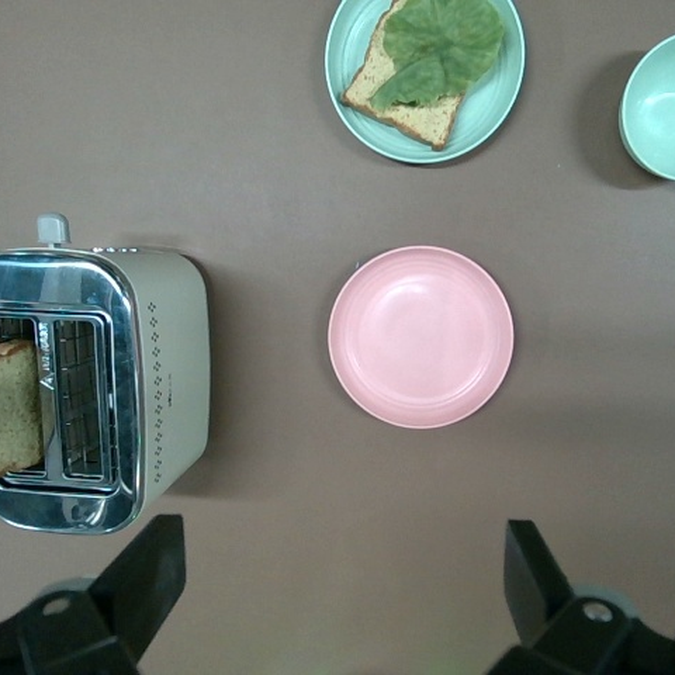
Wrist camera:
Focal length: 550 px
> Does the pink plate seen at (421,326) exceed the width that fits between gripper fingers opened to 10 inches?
No
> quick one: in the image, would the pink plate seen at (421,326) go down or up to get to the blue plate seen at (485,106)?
Up
